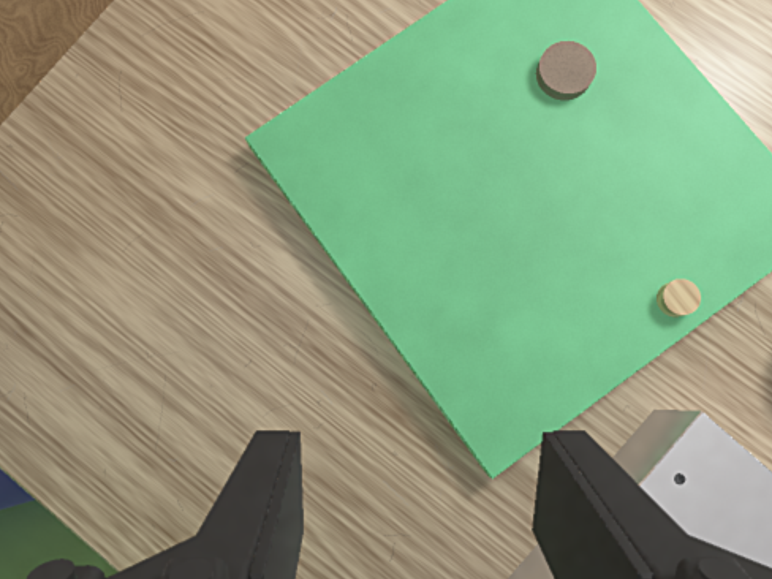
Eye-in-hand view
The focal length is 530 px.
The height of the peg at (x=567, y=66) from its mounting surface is 6 millimeters.
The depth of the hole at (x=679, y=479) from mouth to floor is 5 millimeters.
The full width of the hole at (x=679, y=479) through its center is 5 millimeters.
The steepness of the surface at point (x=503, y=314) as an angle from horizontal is 0°.
